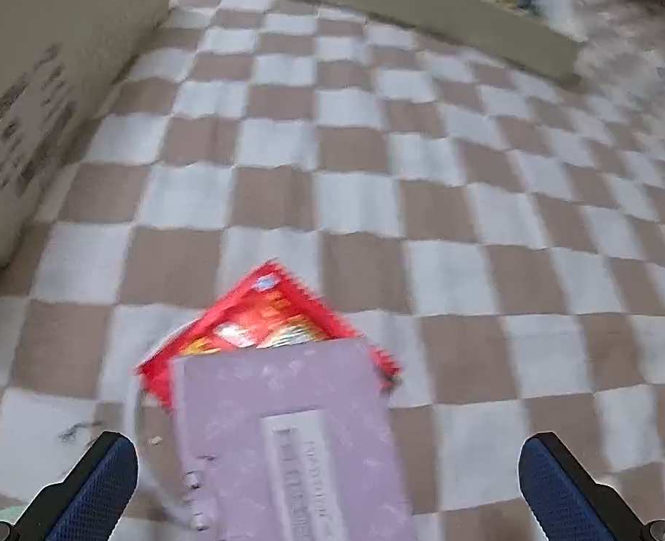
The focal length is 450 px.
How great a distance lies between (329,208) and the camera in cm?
19.6

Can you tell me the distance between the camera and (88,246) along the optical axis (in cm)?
16.5

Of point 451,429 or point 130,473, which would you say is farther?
point 451,429

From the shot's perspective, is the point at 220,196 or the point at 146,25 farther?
the point at 146,25

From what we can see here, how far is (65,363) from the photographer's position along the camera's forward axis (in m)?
0.136

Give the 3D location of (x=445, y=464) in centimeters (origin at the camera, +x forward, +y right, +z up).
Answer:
(13.9, 3.9, -6.5)

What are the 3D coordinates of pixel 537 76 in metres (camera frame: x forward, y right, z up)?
(0.329, 0.172, 0.166)

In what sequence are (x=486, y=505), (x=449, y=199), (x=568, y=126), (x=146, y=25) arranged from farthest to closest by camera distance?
(x=568, y=126)
(x=146, y=25)
(x=449, y=199)
(x=486, y=505)

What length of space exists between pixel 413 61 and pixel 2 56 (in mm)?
260

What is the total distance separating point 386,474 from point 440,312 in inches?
2.83

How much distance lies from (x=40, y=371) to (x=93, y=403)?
0.025 metres

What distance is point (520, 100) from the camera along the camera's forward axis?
0.969ft

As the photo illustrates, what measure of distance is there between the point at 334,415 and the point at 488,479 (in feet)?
0.200

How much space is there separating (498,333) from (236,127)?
0.159 metres

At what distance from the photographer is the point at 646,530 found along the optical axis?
5.9 centimetres

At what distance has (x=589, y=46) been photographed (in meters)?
0.415

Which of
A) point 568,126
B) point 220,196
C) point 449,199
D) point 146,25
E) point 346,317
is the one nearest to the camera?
point 346,317

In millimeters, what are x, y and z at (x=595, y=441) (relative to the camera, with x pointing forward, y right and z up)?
(151, 107, -67)

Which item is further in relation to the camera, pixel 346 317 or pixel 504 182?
pixel 504 182

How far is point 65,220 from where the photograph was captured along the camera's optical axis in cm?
17.0

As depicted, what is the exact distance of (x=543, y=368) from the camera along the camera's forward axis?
16.8cm

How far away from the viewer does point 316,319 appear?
15.6cm

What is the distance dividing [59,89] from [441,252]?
19.3cm
